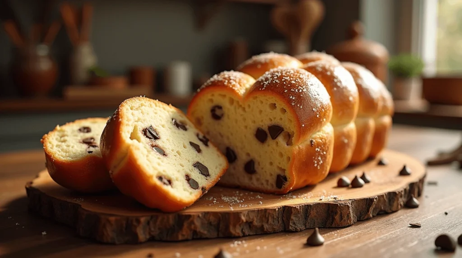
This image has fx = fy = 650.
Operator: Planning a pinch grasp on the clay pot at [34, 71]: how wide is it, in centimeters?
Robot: About 11.1 cm.
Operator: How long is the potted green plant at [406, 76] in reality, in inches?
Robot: About 4.5 in.
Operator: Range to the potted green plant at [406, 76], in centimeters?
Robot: About 158.3 cm.
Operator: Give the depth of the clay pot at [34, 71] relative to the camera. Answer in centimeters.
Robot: About 155.5 cm.
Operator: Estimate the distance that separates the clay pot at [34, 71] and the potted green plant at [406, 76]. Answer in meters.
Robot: About 0.901 m.
